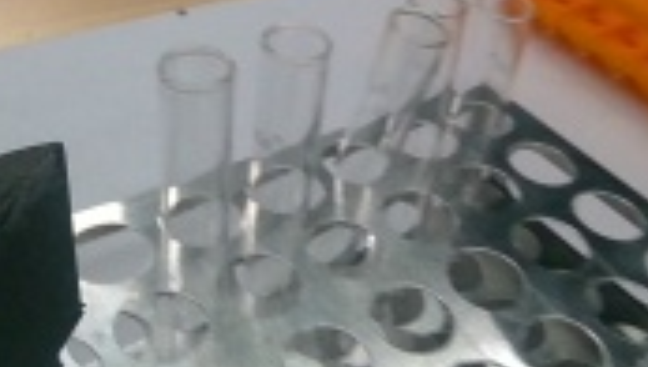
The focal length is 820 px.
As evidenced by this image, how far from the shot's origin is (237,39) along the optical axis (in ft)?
1.26

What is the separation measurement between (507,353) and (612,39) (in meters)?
0.28

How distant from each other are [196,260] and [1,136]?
6.49 inches

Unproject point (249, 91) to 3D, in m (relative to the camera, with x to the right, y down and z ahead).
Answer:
(-0.033, -0.040, 0.354)

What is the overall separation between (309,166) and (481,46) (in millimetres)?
56

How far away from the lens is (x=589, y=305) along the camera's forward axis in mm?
185

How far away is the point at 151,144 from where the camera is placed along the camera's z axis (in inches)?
12.53

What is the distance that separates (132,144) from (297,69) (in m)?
0.16

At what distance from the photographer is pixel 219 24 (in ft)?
1.29

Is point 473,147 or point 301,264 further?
point 473,147

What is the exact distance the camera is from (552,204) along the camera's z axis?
21.1 cm

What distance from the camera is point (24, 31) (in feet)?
1.30

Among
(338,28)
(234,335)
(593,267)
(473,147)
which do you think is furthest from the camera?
(338,28)

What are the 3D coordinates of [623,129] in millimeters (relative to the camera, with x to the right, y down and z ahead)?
(140, -25, 380)

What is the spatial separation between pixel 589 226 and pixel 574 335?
0.126 ft

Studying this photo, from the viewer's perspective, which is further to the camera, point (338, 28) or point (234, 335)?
point (338, 28)

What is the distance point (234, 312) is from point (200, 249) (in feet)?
0.06

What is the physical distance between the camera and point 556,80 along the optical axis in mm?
404

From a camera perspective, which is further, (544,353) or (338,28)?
(338,28)

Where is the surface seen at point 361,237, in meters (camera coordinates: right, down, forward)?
(0.009, 0.013, 0.190)

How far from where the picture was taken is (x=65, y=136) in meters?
0.31

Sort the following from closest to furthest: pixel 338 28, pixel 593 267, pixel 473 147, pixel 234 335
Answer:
1. pixel 234 335
2. pixel 593 267
3. pixel 473 147
4. pixel 338 28

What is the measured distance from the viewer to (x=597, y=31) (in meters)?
0.41
